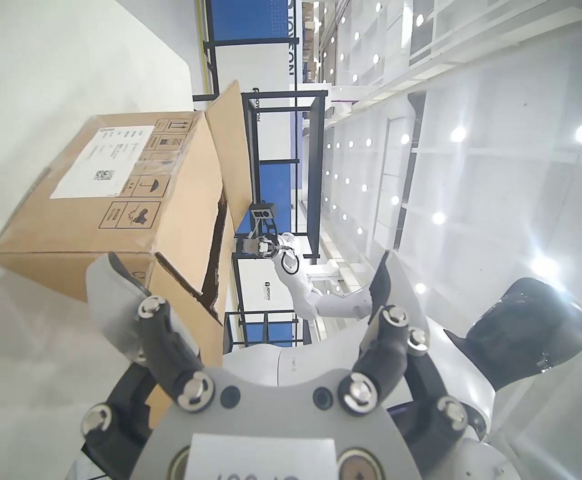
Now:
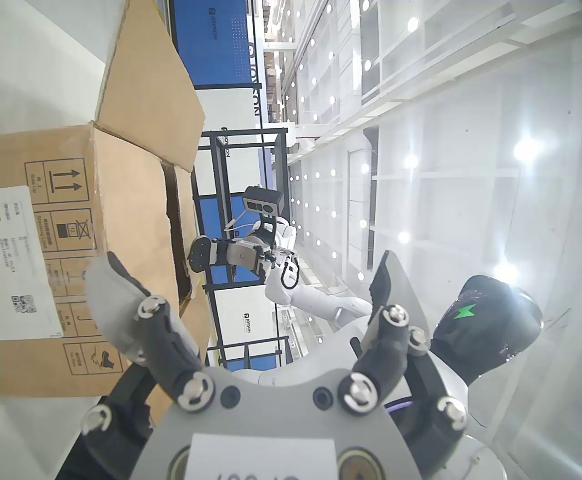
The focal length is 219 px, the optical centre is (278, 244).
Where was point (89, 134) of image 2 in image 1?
moved
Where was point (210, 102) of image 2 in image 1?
[242, 59]
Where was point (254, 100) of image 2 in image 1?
[290, 57]
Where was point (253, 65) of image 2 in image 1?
[290, 17]
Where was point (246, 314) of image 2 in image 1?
[267, 283]
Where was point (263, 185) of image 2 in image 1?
[292, 155]
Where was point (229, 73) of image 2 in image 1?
[263, 26]
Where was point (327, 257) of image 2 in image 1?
[352, 233]
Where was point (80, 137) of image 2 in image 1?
moved
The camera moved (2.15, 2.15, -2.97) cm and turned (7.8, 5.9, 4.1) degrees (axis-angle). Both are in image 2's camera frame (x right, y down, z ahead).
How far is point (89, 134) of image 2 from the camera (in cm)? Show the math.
Match in image 1: it moved, so can't triangulate
Depth ~ 16.2 cm
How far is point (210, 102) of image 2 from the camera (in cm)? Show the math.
Match in image 1: (242, 59)
Lens distortion: too large to triangulate
Depth ~ 279.4 cm
